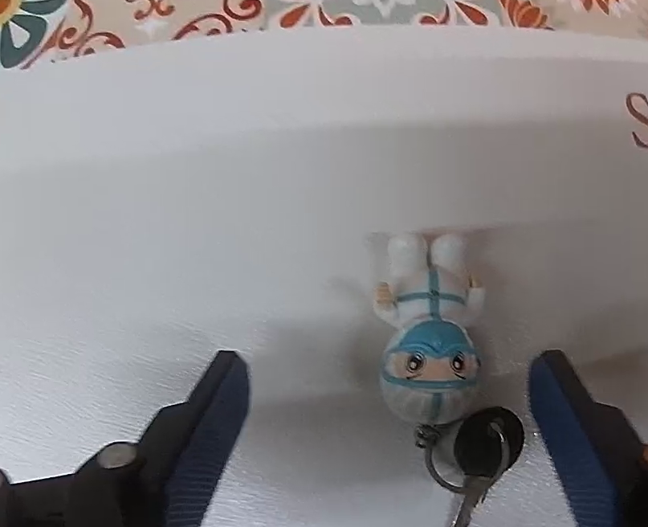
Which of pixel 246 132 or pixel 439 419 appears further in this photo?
pixel 246 132

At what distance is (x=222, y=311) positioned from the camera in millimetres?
147

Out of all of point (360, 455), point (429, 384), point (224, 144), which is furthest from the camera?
point (224, 144)

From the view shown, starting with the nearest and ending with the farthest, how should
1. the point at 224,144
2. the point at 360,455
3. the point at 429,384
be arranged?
1. the point at 429,384
2. the point at 360,455
3. the point at 224,144

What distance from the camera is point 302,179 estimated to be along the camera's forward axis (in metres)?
0.154

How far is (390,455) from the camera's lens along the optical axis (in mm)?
137

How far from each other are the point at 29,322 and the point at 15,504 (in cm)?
9.6

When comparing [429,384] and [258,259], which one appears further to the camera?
[258,259]

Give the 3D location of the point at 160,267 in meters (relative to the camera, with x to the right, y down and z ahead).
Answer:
(-0.052, 0.002, 0.151)

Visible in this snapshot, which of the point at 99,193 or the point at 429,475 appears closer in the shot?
the point at 429,475

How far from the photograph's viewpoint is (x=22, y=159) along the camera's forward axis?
162mm

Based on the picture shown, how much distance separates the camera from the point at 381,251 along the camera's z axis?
5.85 inches

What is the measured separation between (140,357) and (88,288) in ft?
0.096

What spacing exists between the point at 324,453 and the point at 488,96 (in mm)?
128

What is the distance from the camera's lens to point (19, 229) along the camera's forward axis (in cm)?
15.6

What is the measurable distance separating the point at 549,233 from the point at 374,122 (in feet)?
0.223

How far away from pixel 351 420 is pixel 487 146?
3.83 inches

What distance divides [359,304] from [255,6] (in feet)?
0.386

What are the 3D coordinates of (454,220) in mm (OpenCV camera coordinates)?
(40, -13, 149)

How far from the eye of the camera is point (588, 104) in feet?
0.509

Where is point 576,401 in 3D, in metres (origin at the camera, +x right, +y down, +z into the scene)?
(0.049, 0.028, 0.085)

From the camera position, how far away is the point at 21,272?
0.153 meters

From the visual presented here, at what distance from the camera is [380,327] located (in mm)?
144
